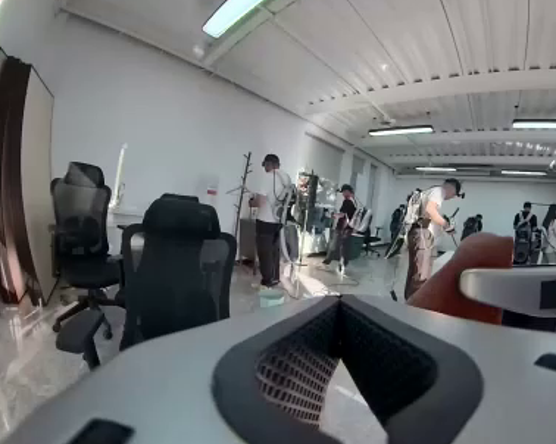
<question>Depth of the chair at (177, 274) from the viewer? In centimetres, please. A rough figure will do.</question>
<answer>about 102 centimetres</answer>
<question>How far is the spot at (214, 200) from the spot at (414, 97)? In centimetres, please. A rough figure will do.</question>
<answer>about 316 centimetres</answer>
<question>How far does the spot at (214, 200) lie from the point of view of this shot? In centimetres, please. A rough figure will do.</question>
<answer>about 319 centimetres</answer>
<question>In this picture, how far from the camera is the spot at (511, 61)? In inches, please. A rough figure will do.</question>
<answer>about 44 inches</answer>
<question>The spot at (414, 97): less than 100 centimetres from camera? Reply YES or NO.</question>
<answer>NO</answer>
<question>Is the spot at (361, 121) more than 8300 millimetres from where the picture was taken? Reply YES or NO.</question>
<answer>NO</answer>
